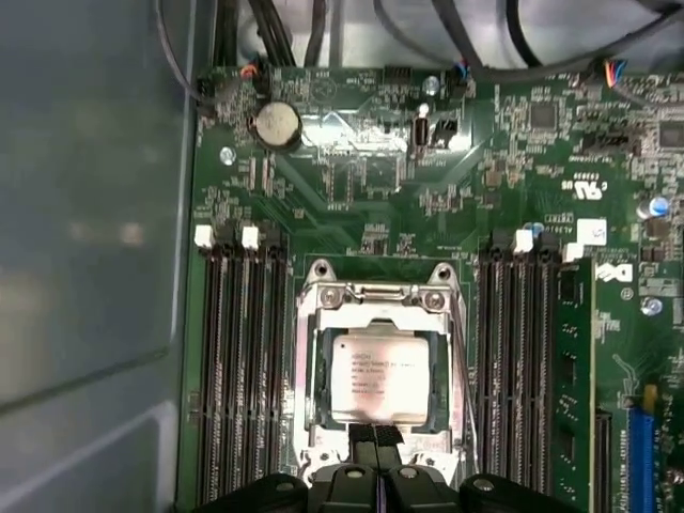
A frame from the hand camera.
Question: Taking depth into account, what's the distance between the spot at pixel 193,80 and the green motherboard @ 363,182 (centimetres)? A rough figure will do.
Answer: 9 centimetres

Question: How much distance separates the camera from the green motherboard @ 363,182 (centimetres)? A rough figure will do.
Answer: 20 centimetres

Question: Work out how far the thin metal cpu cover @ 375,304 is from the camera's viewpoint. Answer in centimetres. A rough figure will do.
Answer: 19 centimetres

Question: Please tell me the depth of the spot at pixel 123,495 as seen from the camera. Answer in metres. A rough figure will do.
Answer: 0.16 metres

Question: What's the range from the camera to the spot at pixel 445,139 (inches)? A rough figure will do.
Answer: 8 inches

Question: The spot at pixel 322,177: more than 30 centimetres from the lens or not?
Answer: no

